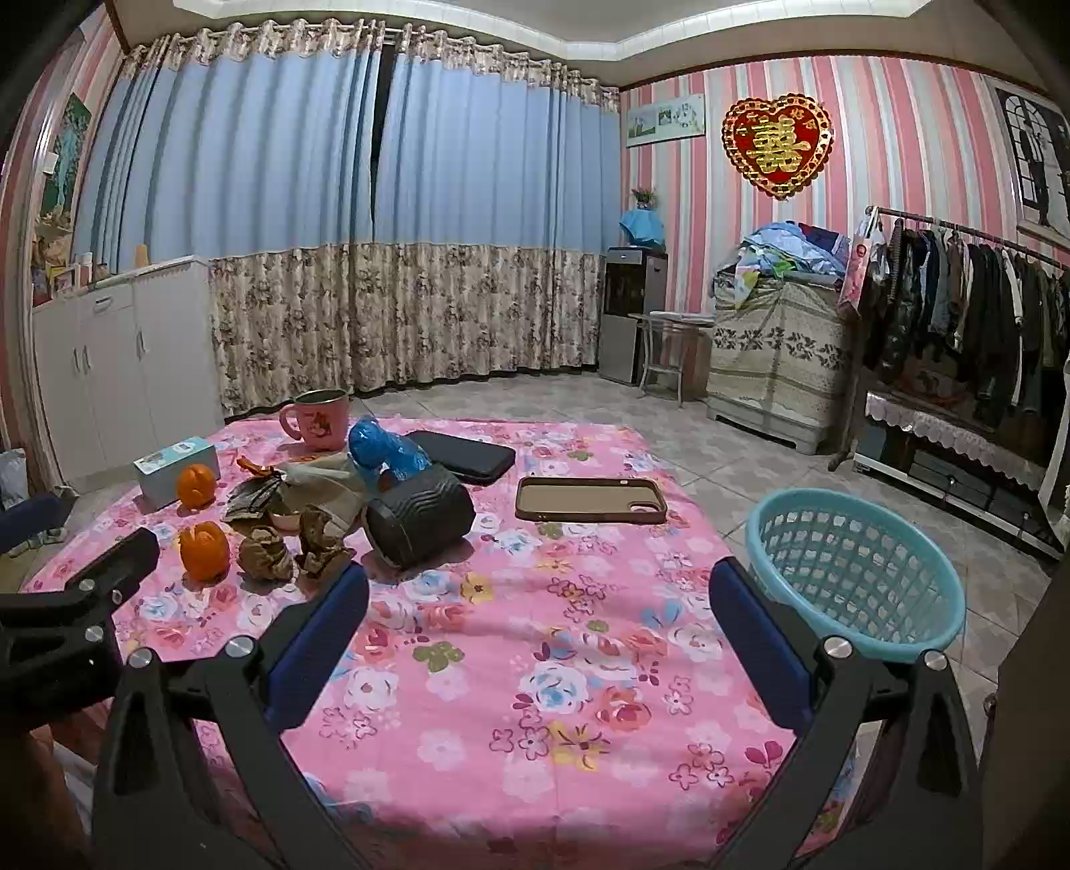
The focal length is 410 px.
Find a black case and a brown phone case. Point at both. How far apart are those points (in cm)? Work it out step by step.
Black case: at (481, 463), depth ≈ 46.3 cm
Brown phone case: at (548, 500), depth ≈ 41.4 cm
Gap across the image ≈ 8.2 cm
Depth gap = 46.3 − 41.4 = 4.9 cm
Distance = √(gap across the image² + depth gap²) = √(8.2² + 4.9²) = 9.6 cm
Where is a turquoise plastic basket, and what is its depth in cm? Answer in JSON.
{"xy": [837, 557], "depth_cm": 37.5}
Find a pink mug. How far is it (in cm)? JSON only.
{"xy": [321, 409], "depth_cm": 47.6}
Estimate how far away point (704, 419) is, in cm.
228.7
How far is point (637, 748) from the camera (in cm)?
16.4
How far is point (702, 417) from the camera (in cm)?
228.5
